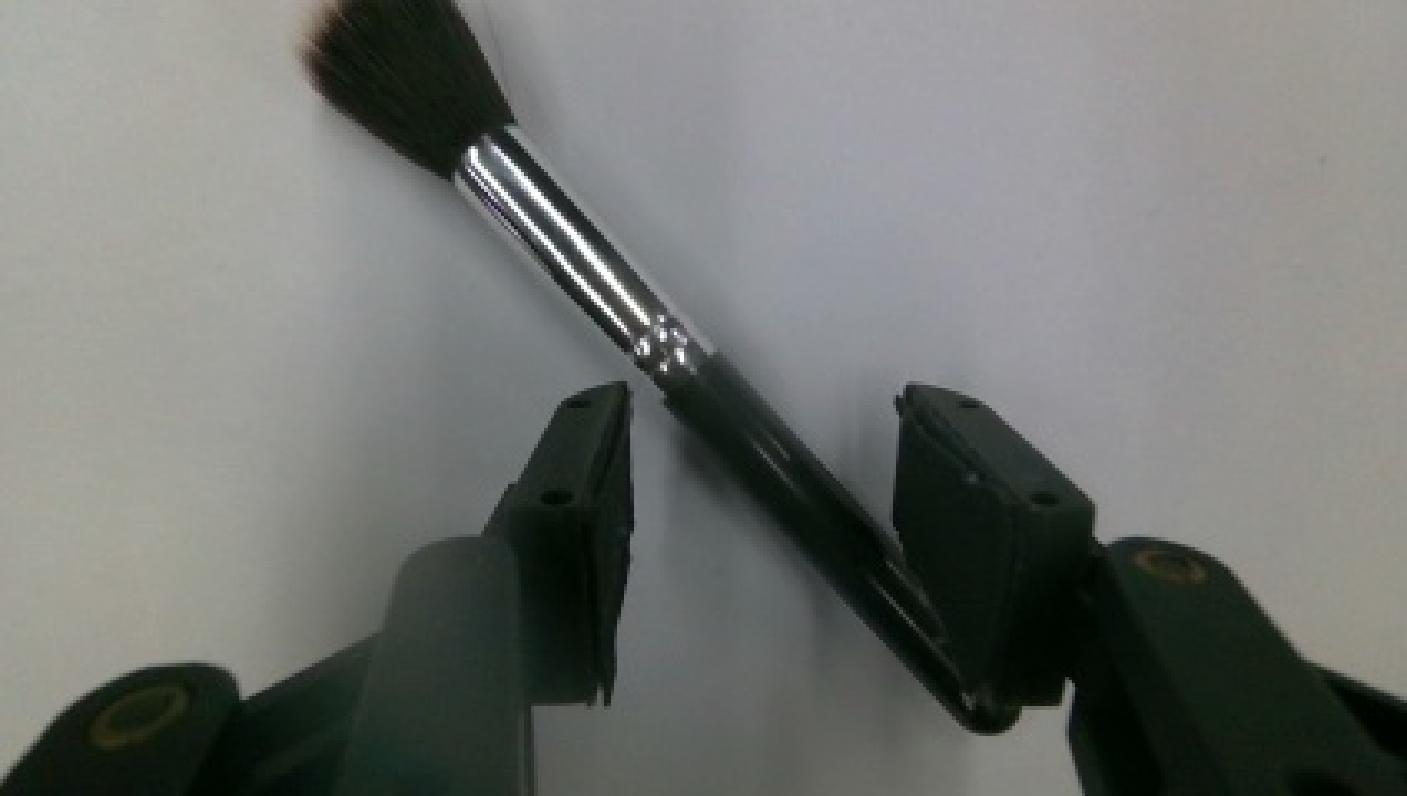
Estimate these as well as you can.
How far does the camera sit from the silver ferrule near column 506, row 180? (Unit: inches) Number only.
4.3
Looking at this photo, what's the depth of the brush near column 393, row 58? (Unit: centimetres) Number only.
10.2
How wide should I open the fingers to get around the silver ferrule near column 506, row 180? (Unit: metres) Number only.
0.010
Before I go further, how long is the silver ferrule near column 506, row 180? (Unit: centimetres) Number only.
4.7
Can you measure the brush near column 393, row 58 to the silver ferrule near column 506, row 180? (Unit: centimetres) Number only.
2.2
